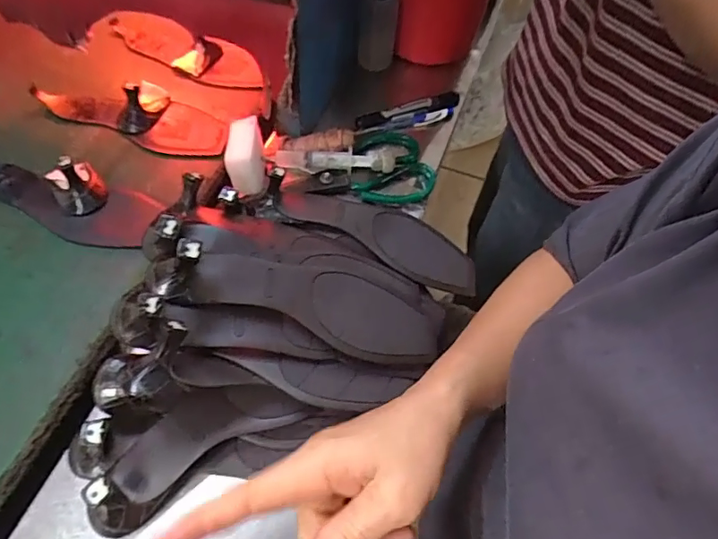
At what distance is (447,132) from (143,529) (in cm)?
53.7

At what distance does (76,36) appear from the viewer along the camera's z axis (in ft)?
1.933

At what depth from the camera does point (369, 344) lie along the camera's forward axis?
1.418 feet

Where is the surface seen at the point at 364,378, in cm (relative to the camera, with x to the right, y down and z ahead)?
(0.5, 9.0, 42.5)

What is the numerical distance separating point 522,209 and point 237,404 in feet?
1.399

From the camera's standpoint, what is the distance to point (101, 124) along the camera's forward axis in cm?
62.1

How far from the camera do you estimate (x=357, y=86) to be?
71.3cm

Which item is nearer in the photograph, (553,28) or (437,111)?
(553,28)

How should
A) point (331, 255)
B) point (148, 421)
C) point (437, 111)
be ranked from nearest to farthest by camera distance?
point (148, 421) → point (331, 255) → point (437, 111)

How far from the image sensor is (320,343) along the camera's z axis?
0.423 metres

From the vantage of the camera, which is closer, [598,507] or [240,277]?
[598,507]

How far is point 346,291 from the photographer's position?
1.461 ft

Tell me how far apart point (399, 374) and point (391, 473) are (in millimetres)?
171

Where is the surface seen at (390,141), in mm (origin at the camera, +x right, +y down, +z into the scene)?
(38, -151, 611)

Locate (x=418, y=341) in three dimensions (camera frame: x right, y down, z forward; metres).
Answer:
(0.052, 0.063, 0.450)

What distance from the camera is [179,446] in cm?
39.1

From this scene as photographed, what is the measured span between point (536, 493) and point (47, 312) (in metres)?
0.456

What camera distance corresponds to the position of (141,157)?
0.596m

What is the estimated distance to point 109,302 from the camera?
49.7cm

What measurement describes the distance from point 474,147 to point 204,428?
156.1cm

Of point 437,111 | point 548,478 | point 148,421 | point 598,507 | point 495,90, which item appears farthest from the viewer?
point 495,90

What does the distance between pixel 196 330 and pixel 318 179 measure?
232 mm
